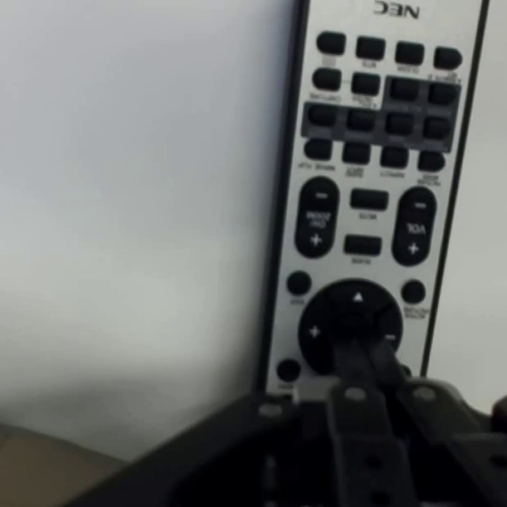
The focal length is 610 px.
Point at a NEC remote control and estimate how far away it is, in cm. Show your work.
Location: (387, 55)
Endpoints: (278, 185), (453, 204)
Size in pixels = sqrt((453 - 278)^2 + (204 - 185)^2) = 176 px
Real size: about 5.0 cm
Depth = focal length * real size / size in pixels = 610 * 5.0 / 176 = 17.3 cm
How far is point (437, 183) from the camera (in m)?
0.170
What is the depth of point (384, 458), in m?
0.098
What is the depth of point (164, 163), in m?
0.170
